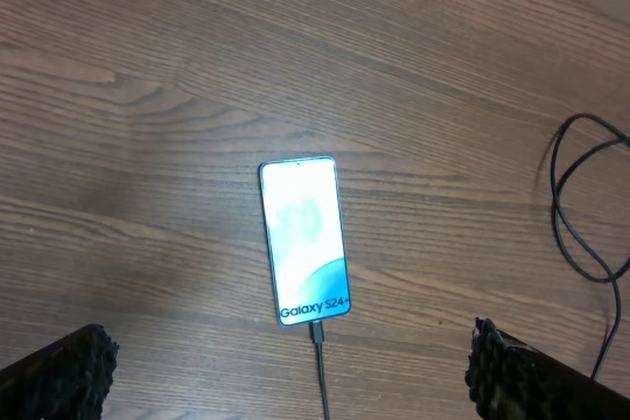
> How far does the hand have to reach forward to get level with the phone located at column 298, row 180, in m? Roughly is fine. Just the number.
0.27
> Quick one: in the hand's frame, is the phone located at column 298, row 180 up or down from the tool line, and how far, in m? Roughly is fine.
down by 0.06
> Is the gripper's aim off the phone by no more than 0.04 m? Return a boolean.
false
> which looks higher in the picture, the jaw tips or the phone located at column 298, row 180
the phone located at column 298, row 180
